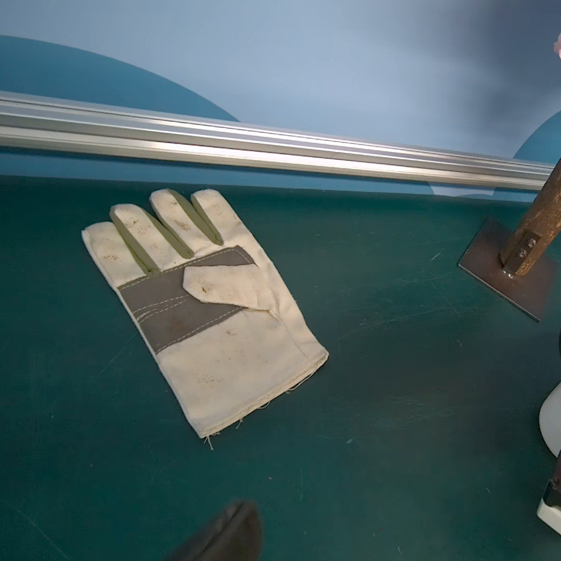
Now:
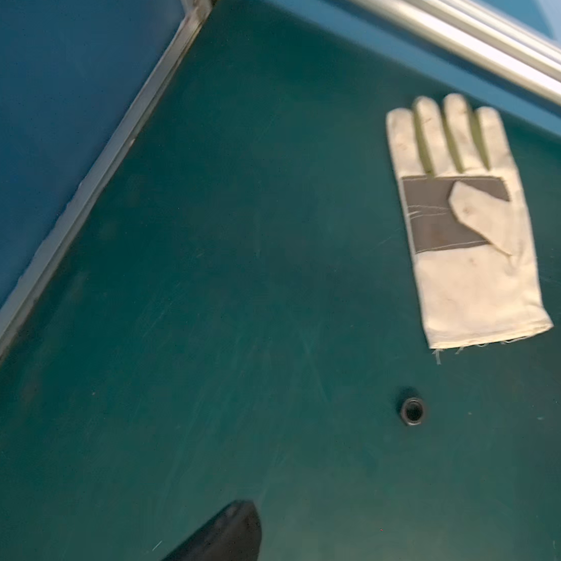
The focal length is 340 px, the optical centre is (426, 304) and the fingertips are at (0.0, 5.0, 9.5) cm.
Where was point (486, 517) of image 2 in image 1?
out of view
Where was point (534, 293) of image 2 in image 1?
[304, 332]
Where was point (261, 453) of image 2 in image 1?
out of view
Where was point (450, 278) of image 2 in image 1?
[207, 360]
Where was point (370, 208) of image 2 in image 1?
[85, 332]
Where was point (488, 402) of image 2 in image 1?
[287, 456]
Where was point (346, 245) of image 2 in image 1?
[61, 383]
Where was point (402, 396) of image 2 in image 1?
[182, 503]
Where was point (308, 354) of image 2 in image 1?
[34, 527]
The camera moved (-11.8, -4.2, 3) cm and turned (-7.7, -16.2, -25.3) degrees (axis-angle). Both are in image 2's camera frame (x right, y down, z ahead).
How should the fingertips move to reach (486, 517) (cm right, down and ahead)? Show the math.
In image 1: out of view, so can't triangulate
Depth ≈ 26.8 cm
Right of the camera ≈ 4.8 cm
Down from the camera ≈ 15.6 cm
From the fingertips = (right, down, depth) - fingertips = (4.8, 15.6, 26.8) - (0.0, 5.0, 9.5) = (4.8, 10.6, 17.3) cm
If I closed now, would that point be between the fingertips? no
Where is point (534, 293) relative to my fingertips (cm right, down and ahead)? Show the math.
In image 1: (304, 332)
Lens distortion: small
With the camera's turn undone = (304, 332) rotated by (7.7, 16.2, 25.3) degrees = (411, 255)
Shift in x = 411 - 534 = -123 px
Pixels from centre = 411 - 426 = -15 px
Depth = (focal length × move right - pixels from centre × move ahead) / shift = (340 × (-11.8) - (-15) × 3) / (-123) = (-4012 - (-45)) / (-123) = -3967 / (-123) = 32.3 cm
Right of the camera = (x - centre x) × depth / focal length = (534 - 426) × 32.3 / 340 = 10.3 cm
Down from the camera = (y - centre y) × depth / focal length = (293 - 304) × 32.3 / 340 = -1.0 cm
From the fingertips = (right, down, depth) - fingertips = (10.3, -1.0, 32.3) - (0.0, 5.0, 9.5) = (10.3, -6.0, 22.8) cm
If I closed now, would that point be between the fingertips? no
